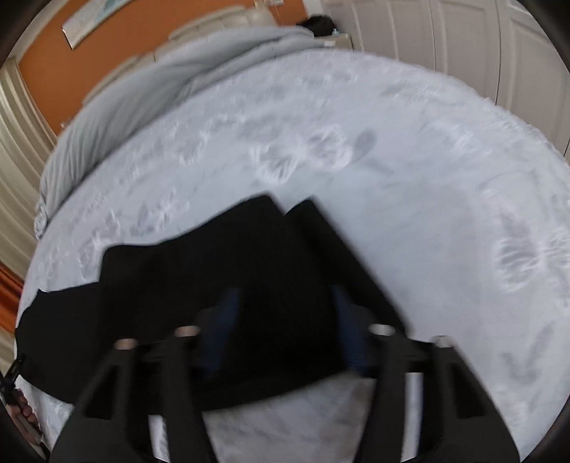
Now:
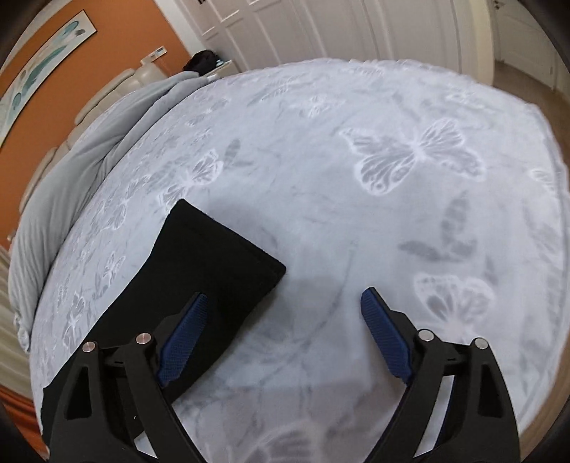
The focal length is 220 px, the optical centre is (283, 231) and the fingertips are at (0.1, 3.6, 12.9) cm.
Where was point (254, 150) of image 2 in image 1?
[394, 157]
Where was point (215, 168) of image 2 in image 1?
[341, 153]
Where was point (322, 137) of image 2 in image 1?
[470, 186]
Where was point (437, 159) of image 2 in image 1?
[552, 273]
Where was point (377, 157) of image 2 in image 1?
[513, 244]
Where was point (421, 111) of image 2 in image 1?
[550, 208]
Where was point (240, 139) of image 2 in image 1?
[375, 132]
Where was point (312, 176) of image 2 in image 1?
[457, 233]
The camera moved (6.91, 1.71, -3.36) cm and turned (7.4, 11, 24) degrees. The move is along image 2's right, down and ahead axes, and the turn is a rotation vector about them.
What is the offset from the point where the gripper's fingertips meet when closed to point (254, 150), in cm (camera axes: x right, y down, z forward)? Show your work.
Match in image 1: (394, 157)
Lens distortion: too large to triangulate
Depth by eye: about 23.6 cm
Right of the camera: about -3.3 cm
Down from the camera: about -9.1 cm
From the fingertips = (right, down, depth) - fingertips = (-3.3, -9.1, 23.6) - (0.1, 3.6, 12.9) = (-3.4, -12.7, 10.7) cm
Between the fingers? no
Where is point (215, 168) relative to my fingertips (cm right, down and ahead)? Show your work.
Match in image 1: (341, 153)
Lens distortion: too large to triangulate
Depth by eye: about 24.8 cm
Right of the camera: about -8.2 cm
Down from the camera: about -7.5 cm
From the fingertips = (right, down, depth) - fingertips = (-8.2, -7.5, 24.8) - (0.1, 3.6, 12.9) = (-8.3, -11.1, 11.9) cm
Between the fingers? no
